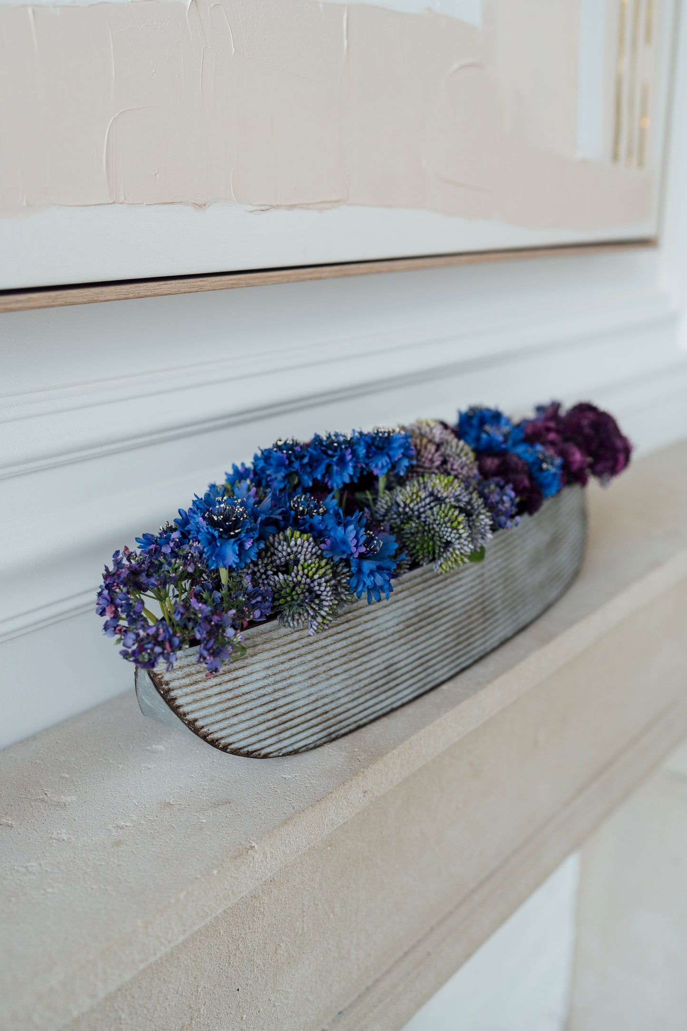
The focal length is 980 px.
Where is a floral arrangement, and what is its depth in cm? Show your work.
Location: (340, 526)
Edges: (101, 612), (616, 423)
Apparent size = √((616 - 101)² + (612 - 423)²) = 549 px
Real size ≈ 32.4 cm
Distance from the camera = focal length · real size / apparent size = 980 · 32.4 / 549 = 57.8 cm
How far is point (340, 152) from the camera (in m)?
0.652
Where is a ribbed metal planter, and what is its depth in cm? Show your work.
Location: (374, 645)
Edges: (164, 722), (584, 545)
Apparent size = √((584 - 164)² + (722 - 545)²) = 456 px
Real size ≈ 27.3 cm
Distance from the camera = focal length · real size / apparent size = 980 · 27.3 / 456 = 58.7 cm
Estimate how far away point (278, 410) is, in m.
0.714
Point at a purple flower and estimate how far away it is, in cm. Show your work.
Location: (597, 439)
Edges: (572, 407), (621, 471)
Apparent size = √((621 - 572)² + (471 - 407)²) = 81 px
Real size ≈ 6.4 cm
Distance from the camera = focal length · real size / apparent size = 980 · 6.4 / 81 = 77.4 cm
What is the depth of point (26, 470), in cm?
58.9
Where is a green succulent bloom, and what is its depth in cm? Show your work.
Location: (436, 520)
Edges: (378, 499), (488, 538)
Apparent size = √((488 - 378)² + (538 - 499)²) = 117 px
Real size ≈ 7.2 cm
Distance from the camera = focal length · real size / apparent size = 980 · 7.2 / 117 = 60.3 cm
